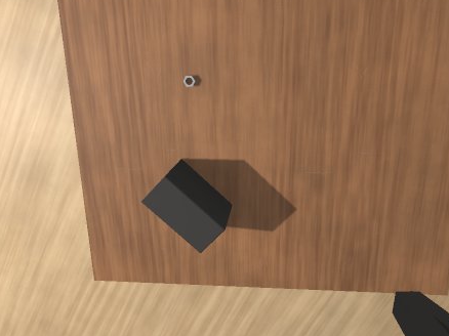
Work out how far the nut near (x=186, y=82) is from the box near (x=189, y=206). From the nut near (x=186, y=82) to the box near (x=189, y=206) it is 11.2 cm.
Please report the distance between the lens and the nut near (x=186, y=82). The range from the camera to the nut near (x=186, y=82) is 33.0 cm.
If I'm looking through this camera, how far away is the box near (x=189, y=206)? The estimated depth of the box near (x=189, y=206) from the camera is 30.5 cm.
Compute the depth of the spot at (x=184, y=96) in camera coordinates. Seen from the camera, the spot at (x=184, y=96) lies at a depth of 33.8 cm.
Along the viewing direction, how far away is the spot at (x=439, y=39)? From the viewpoint of this photo, the spot at (x=439, y=39) is 29.7 cm away.
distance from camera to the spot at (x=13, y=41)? In this image, the depth of the spot at (x=13, y=41) is roughly 34.5 cm.
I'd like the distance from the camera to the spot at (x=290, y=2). Looking through the camera, the spot at (x=290, y=2) is about 30.4 cm away.
